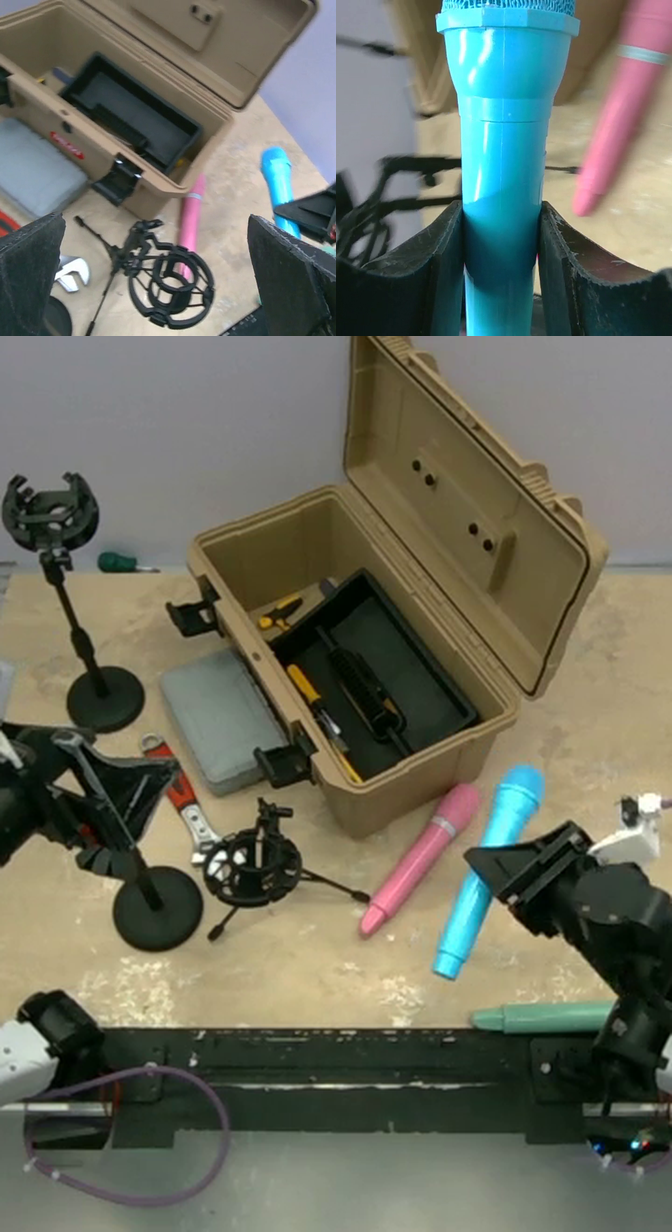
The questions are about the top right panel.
| camera depth of the point at column 353, row 118 | 0.799m |
| sensor-to-pink microphone at column 630, row 91 distance | 0.265m |
| sensor-to-blue microphone at column 503, row 126 distance | 0.103m |
